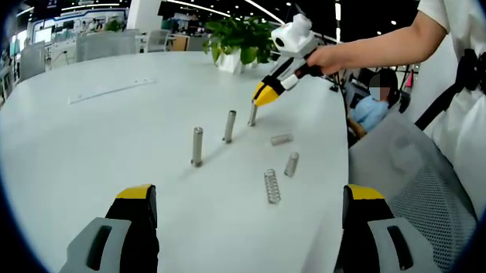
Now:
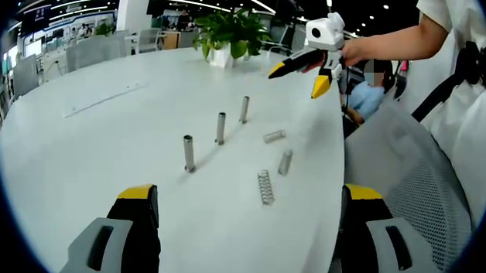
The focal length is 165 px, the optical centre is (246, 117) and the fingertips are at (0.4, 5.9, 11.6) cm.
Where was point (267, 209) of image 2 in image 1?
[273, 208]
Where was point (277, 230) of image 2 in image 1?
[282, 230]
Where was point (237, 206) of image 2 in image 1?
[242, 203]
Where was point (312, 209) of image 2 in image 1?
[316, 211]
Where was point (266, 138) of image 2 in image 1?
[273, 141]
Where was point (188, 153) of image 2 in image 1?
[196, 146]
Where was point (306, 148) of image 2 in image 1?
[312, 151]
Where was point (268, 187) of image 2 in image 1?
[274, 186]
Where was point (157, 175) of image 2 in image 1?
[162, 168]
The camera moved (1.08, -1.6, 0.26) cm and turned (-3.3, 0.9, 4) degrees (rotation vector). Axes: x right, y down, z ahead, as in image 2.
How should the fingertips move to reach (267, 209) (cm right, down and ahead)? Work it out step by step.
Same point in image 1: (273, 208)
Lens distortion: significant, but it mostly cancels in the depth
Without the rotation = (273, 208) rotated by (3.3, -0.9, -4) degrees = (275, 194)
Disparity in y = 194 - 209 = -15 px
Pixels from centre = 194 - 117 = 77 px
Depth = (focal length · move down - pixels from centre · move ahead) / disparity = (165 · (-1.6) - 77 · 0.26) / (-15) = (-264 - 20.02) / (-15) = -284.02 / (-15) = 18.9 cm
Right of the camera ≈ 2.7 cm
Down from the camera ≈ 11.9 cm
Offset = (right, down, depth) - fingertips = (2.7, 11.9, 18.9) - (0.4, 5.9, 11.6) = (2.3, 6.0, 7.3) cm
Would closing now pinch that exact spot? no
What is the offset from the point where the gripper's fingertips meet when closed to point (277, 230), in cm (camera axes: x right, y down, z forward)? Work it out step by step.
Same point in image 1: (282, 230)
Lens distortion: too large to triangulate
Depth ≈ 15.6 cm
Right of the camera ≈ 3.5 cm
Down from the camera ≈ 13.2 cm
Offset = (right, down, depth) - fingertips = (3.5, 13.2, 15.6) - (0.4, 5.9, 11.6) = (3.1, 7.3, 4.0) cm
Would closing now pinch that exact spot? no
